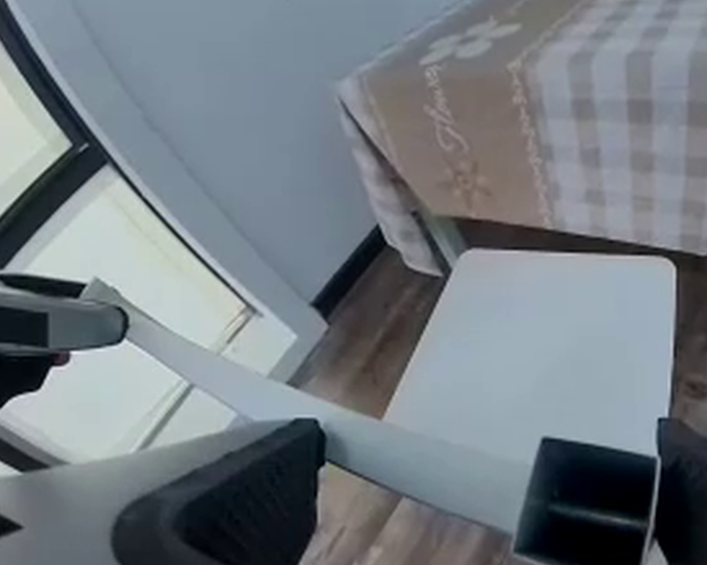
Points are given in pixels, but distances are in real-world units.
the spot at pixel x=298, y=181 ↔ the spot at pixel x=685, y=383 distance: 1.22 m
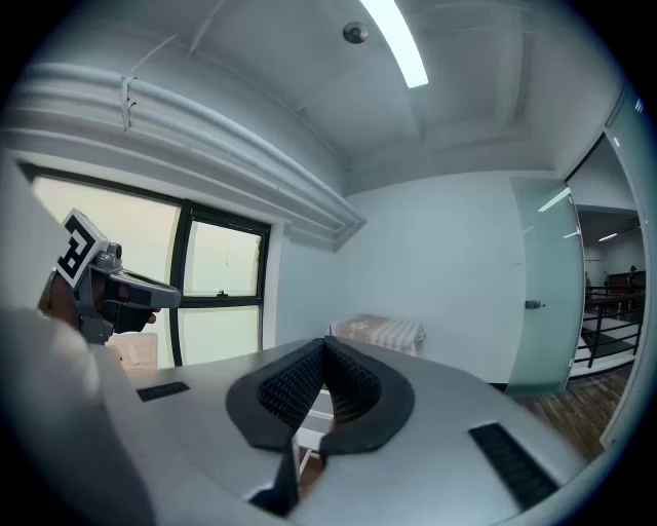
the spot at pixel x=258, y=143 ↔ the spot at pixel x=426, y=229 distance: 1.83 m
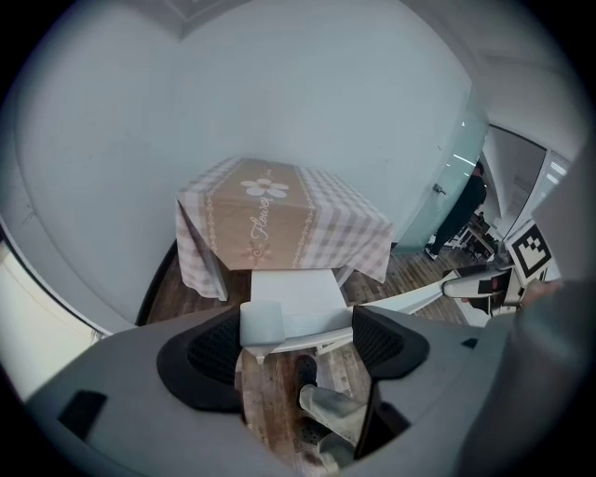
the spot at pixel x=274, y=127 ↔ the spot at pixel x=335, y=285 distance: 0.99 m
